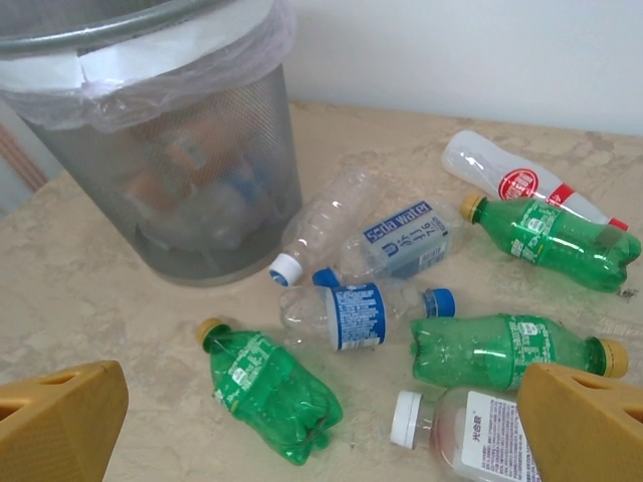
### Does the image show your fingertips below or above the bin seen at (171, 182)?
below

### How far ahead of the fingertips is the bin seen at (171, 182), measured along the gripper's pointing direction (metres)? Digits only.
0.245

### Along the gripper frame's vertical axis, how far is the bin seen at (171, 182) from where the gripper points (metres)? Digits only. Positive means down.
0.034

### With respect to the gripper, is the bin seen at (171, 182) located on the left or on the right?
left

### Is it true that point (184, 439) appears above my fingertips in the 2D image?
no

